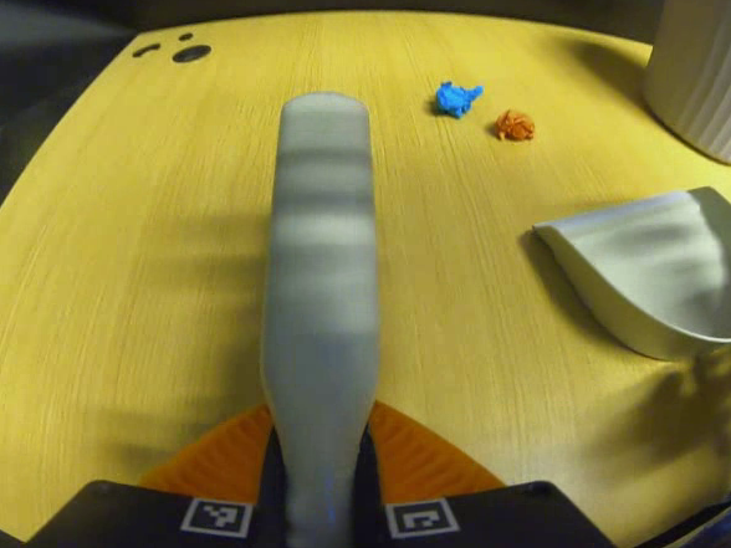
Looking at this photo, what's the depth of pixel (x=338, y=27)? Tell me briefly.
Pixel (x=338, y=27) lies at roughly 45.3 cm from the camera.
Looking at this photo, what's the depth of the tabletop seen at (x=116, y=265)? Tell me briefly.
The tabletop seen at (x=116, y=265) lies at roughly 24.6 cm from the camera.
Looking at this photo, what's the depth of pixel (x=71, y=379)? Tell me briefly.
Pixel (x=71, y=379) lies at roughly 19.7 cm from the camera.
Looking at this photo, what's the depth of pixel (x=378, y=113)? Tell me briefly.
Pixel (x=378, y=113) lies at roughly 34.6 cm from the camera.
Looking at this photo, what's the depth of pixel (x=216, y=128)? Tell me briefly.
Pixel (x=216, y=128) lies at roughly 32.9 cm from the camera.
